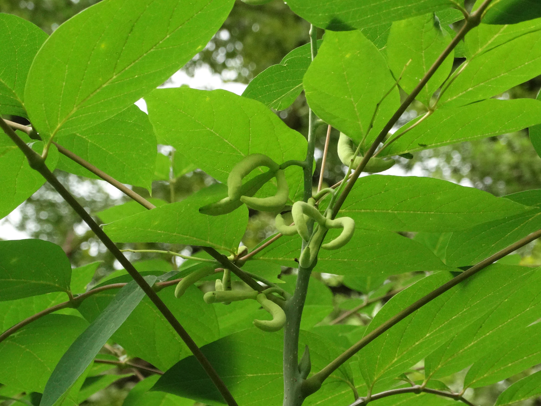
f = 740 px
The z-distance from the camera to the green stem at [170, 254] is 17.1 inches.
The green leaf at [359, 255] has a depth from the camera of 17.5 inches.
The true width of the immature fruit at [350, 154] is 0.4 inches.
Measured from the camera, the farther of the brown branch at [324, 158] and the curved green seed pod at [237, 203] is the brown branch.
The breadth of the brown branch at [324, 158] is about 0.1 inches.
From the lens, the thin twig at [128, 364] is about 21.4 inches away.
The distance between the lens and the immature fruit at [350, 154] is 16.5 inches.
